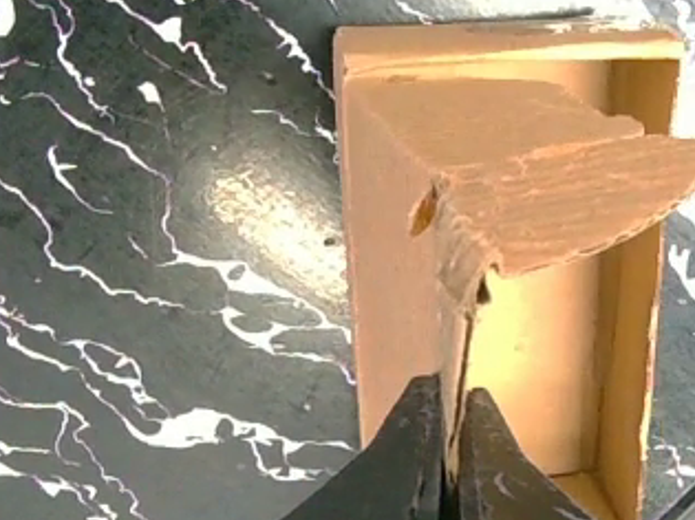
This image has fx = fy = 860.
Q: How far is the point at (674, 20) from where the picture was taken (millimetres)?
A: 282 mm
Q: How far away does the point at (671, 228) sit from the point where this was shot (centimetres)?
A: 30.5 cm
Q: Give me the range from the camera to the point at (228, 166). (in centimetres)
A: 29.6 cm
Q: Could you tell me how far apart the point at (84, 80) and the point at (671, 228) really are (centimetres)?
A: 20.7 cm
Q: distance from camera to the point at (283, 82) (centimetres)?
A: 28.8 cm
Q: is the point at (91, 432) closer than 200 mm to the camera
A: No
